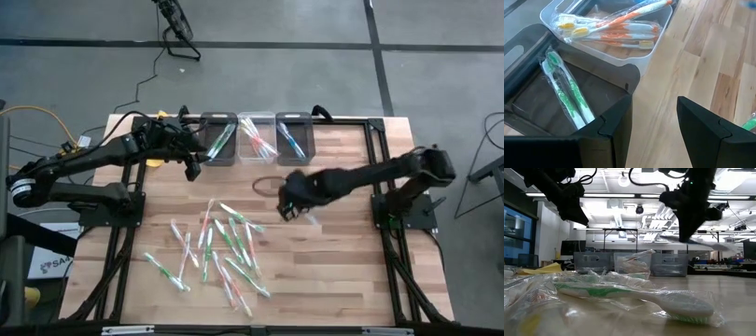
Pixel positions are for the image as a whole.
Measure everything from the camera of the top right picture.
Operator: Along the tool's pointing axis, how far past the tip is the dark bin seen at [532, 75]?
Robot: 7.0 inches.
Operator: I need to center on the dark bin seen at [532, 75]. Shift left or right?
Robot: Left.
